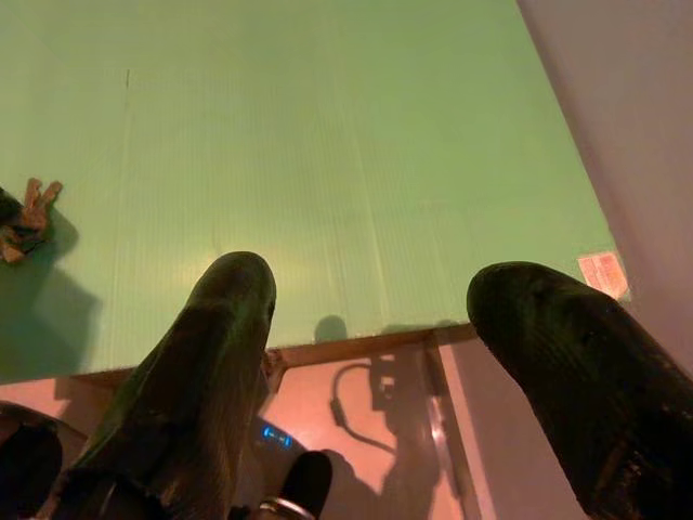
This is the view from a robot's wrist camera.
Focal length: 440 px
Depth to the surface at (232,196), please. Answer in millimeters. 262 millimeters from the camera.
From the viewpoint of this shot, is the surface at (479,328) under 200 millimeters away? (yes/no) Yes.
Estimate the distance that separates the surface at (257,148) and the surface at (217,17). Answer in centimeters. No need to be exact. The distance is about 12 centimeters.
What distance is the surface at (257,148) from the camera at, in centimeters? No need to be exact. Its depth is about 28 centimeters.
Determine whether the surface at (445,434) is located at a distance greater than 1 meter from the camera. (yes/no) No.
